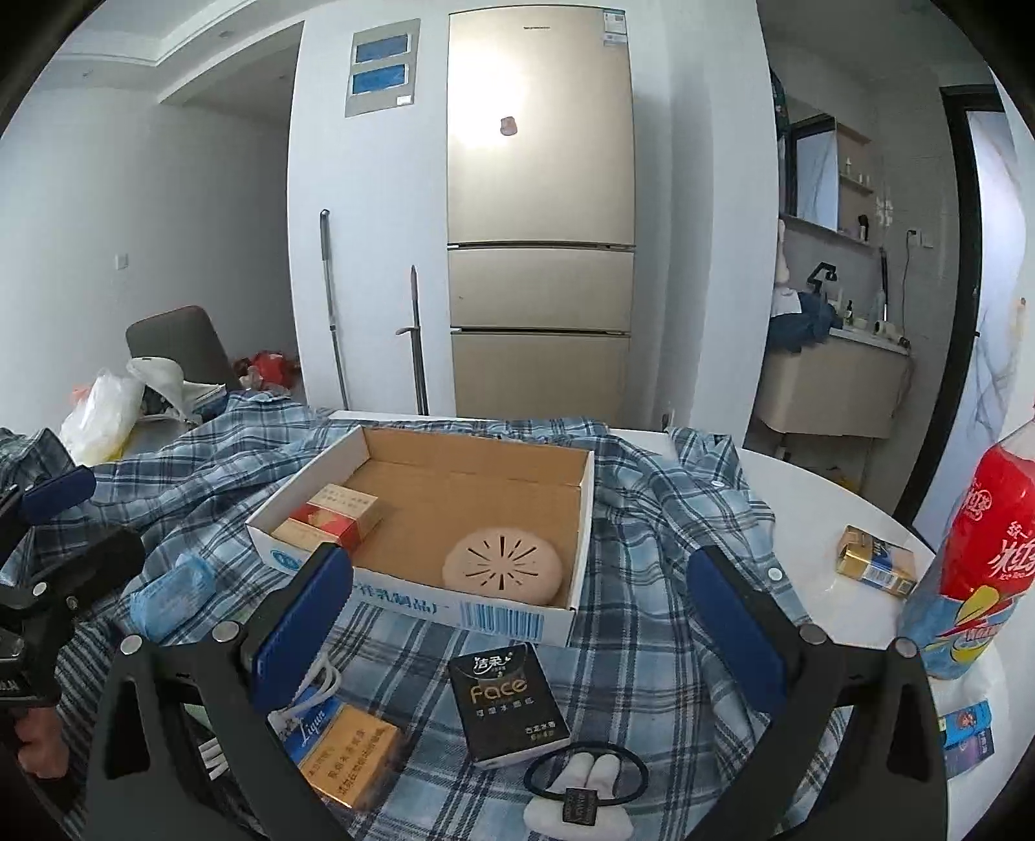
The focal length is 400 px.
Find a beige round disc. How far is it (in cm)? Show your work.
Position in the image: (503, 570)
Opposite edges: (448, 553), (563, 573)
Span in the image = √((563 − 448)² + (573 − 553)²) = 117 px
Physical span ≈ 8.1 cm
Distance from the camera = focal length × physical span / span in the image = 400 × 8.1 / 117 = 27.7 cm
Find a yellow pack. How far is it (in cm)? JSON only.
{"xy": [347, 751], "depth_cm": 13.0}
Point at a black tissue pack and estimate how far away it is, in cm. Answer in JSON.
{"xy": [508, 706], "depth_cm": 16.0}
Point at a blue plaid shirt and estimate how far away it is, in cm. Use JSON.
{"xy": [673, 505], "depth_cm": 27.9}
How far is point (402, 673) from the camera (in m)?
0.194
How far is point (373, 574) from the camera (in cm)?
21.8
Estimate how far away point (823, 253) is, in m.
1.267
